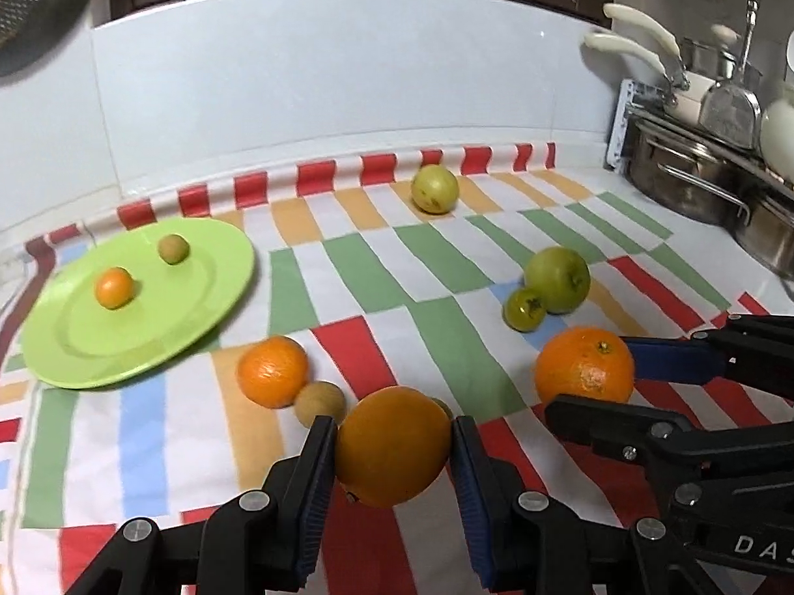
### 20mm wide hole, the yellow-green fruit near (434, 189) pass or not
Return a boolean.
False

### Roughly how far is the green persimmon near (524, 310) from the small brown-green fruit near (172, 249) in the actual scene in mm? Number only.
294

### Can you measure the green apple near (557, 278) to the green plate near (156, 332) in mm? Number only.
289

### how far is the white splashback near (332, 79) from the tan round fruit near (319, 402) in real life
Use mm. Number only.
364

